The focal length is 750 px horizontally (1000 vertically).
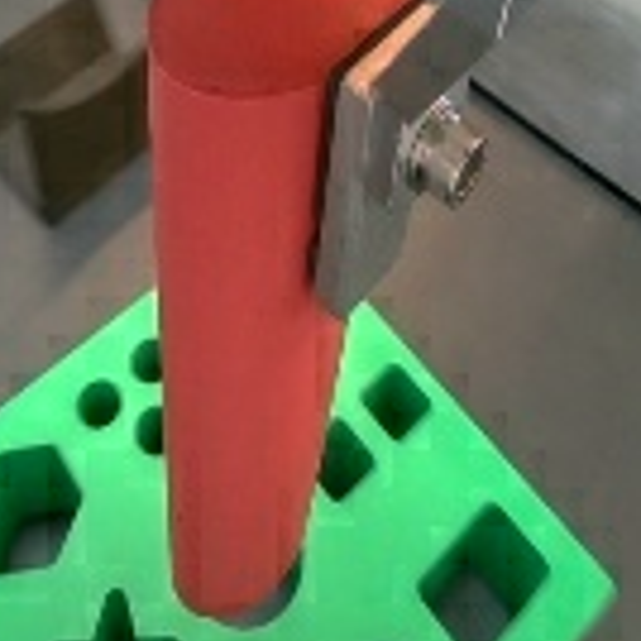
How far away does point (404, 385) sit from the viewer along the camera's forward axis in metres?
0.386

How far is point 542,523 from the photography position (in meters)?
0.348

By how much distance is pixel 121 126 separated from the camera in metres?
0.487

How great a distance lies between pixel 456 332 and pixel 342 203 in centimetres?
33.7

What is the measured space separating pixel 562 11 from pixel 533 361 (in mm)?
202

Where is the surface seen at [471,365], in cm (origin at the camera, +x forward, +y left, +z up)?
(45.0, -8.6, -2.0)

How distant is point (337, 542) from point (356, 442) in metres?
0.043

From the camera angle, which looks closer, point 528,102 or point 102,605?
point 102,605

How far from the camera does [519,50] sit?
55.4 centimetres

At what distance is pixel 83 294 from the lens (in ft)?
1.481

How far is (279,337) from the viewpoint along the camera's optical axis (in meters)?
0.156

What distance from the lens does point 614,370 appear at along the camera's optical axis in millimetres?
457

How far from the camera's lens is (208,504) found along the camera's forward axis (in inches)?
7.52

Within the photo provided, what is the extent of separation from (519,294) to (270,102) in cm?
38.0

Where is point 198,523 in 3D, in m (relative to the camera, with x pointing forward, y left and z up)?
(0.198, 0.033, -0.041)

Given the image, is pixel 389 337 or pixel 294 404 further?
pixel 389 337

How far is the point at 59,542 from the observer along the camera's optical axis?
369 millimetres

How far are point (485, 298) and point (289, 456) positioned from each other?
0.313 metres

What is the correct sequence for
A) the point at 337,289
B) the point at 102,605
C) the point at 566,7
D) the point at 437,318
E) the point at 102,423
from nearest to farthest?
the point at 337,289, the point at 102,605, the point at 102,423, the point at 437,318, the point at 566,7

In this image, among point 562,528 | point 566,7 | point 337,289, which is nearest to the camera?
point 337,289

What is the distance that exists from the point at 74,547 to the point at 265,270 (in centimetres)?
21.8

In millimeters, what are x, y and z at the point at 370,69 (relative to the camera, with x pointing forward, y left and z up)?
(124, -8, 30)

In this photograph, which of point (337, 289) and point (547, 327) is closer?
point (337, 289)
